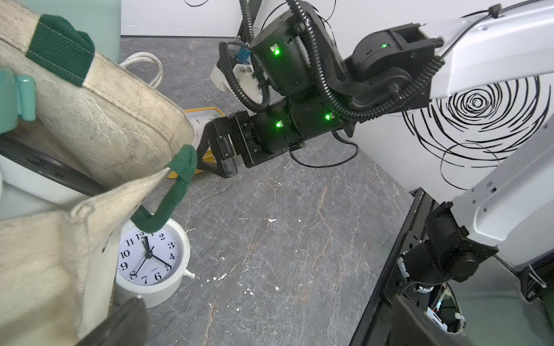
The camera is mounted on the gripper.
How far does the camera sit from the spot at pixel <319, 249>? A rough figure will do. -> approximately 45 cm
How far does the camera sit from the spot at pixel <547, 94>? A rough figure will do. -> approximately 54 cm
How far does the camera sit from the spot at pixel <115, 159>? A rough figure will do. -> approximately 25 cm
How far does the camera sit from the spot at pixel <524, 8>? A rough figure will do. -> approximately 23 cm
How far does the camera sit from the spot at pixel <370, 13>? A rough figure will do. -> approximately 67 cm
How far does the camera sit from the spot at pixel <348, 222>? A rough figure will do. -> approximately 52 cm
